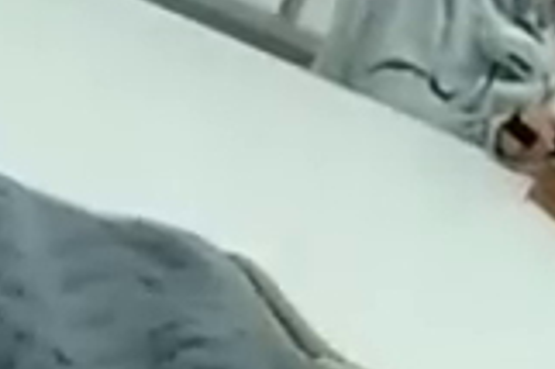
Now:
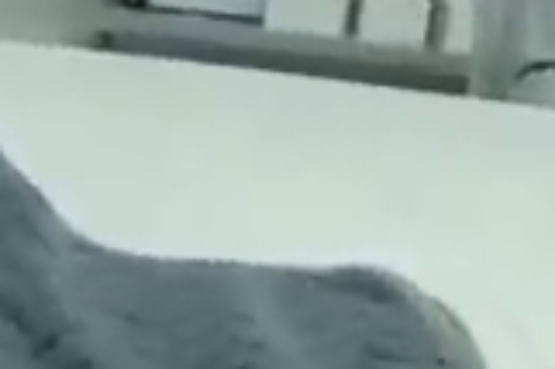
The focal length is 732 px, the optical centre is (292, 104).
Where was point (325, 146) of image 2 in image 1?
[155, 79]
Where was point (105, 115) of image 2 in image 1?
out of view
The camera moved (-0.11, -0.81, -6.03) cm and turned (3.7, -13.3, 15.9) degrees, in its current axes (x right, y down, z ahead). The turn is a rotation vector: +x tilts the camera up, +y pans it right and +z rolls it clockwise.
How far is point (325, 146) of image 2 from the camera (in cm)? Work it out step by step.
Same point in image 1: (155, 79)
Lens distortion: small
With the camera's turn undone = (155, 79) rotated by (-3.7, 13.3, -15.9) degrees = (329, 141)
Disparity in y = 141 − 146 = -5 px, too small to triangulate
Depth ≈ 60.4 cm
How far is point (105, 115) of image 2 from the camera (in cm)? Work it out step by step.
Same point in image 1: out of view, so can't triangulate
Depth ≈ 60.1 cm
